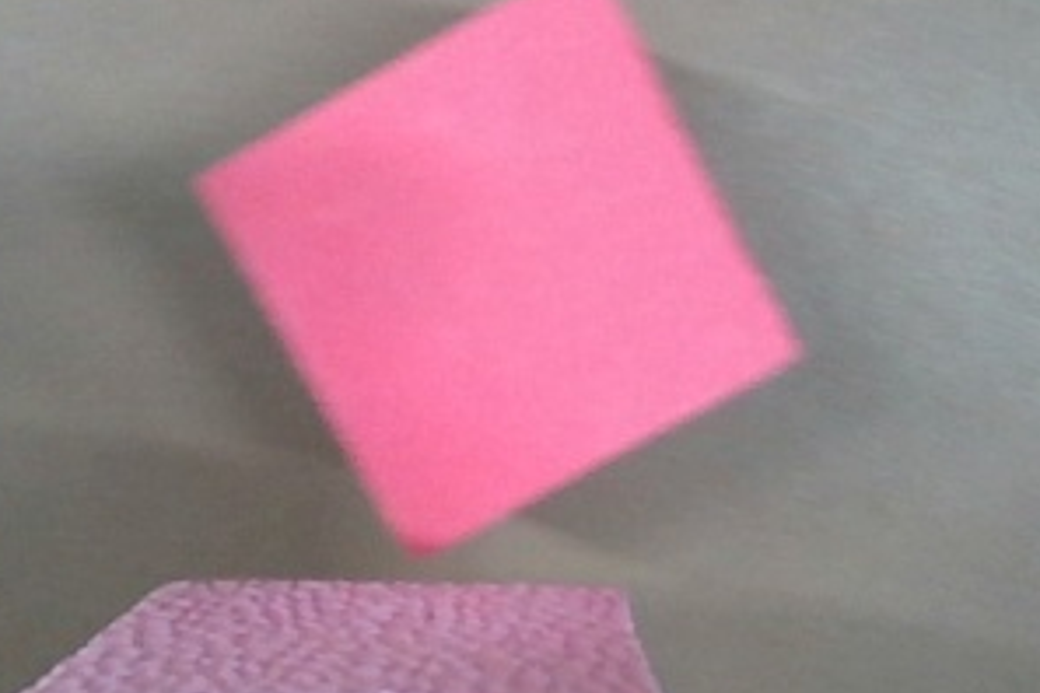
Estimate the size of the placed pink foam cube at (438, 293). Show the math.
Actual size: about 5.9 cm
Edge pixels: (297, 370), (695, 156)
Size in pixels = sqrt((695 - 297)^2 + (370 - 156)^2) = 452 px
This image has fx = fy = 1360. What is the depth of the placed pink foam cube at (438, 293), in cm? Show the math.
Depth = focal length * actual size / size in pixels = 1360 * 5.9 / 452 = 17.8 cm
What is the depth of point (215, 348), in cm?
24.0
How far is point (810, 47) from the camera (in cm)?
22.9
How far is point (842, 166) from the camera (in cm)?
23.2
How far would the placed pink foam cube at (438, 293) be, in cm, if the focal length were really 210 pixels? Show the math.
Depth = focal length * actual size / size in pixels = 210 * 5.9 / 452 = 2.7 cm
